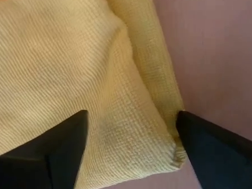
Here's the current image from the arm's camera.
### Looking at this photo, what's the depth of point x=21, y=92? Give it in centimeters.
12.8

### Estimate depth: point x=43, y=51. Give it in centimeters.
12.4

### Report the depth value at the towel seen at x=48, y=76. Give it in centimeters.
12.4

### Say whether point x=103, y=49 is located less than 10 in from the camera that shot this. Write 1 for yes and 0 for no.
1

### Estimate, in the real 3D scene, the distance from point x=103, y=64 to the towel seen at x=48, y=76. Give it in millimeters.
43

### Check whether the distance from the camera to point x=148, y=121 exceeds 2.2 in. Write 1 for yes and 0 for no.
1

